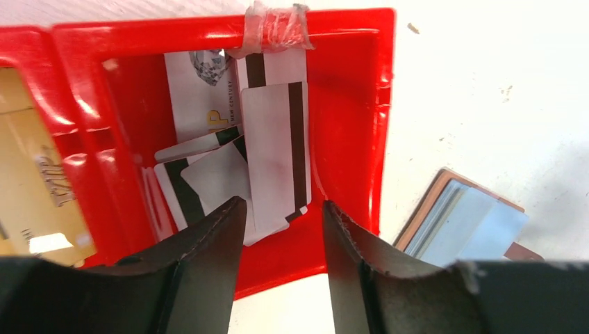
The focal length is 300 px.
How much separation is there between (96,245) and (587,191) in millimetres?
540

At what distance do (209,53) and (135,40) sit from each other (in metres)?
0.077

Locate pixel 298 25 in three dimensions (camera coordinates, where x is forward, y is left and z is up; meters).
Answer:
(0.105, -0.002, 0.051)

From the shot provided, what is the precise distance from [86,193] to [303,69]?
13.2cm

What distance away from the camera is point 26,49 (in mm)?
83

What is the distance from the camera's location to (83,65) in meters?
0.089

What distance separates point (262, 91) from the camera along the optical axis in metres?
0.166

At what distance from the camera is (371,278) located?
0.058 metres

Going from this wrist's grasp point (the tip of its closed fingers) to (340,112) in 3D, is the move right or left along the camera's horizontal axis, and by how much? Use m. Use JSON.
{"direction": "right", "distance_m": 0.031}

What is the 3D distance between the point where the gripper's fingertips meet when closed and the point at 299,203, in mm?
62

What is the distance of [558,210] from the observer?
15.22 inches

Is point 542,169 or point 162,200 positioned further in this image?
point 542,169

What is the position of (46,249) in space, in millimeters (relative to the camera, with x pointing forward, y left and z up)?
(159, 132, -42)

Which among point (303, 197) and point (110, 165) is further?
point (303, 197)

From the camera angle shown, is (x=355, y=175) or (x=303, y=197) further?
(x=303, y=197)

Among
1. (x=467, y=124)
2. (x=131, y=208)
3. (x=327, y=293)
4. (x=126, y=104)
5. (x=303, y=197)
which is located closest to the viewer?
(x=131, y=208)

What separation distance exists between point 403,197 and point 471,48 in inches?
5.27

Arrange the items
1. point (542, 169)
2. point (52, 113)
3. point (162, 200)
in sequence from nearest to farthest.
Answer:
point (52, 113) < point (162, 200) < point (542, 169)

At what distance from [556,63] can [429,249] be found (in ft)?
0.686

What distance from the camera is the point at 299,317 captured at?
0.295 meters

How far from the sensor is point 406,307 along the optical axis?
4.8cm

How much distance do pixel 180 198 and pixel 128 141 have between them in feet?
0.255

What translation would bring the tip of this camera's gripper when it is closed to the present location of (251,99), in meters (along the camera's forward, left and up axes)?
(0.013, 0.017, 0.055)

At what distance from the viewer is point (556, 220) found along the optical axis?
0.396 meters

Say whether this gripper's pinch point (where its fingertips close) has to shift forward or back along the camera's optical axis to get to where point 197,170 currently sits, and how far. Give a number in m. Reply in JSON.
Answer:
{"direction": "forward", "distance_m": 0.027}

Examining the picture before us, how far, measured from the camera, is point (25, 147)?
5.53 inches

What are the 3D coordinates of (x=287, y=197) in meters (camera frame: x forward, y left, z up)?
(0.200, 0.004, -0.018)
